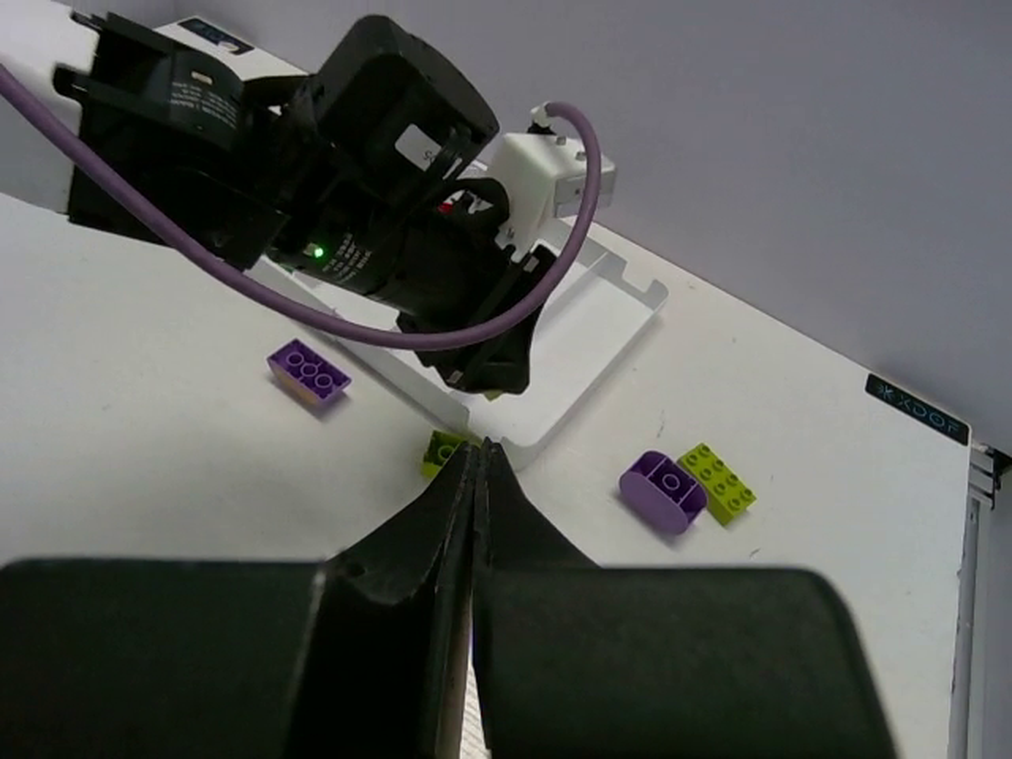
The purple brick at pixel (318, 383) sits 50.1cm from the camera.
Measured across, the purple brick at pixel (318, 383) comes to 3.8cm.
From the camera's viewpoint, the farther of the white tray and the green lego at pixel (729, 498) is the white tray.
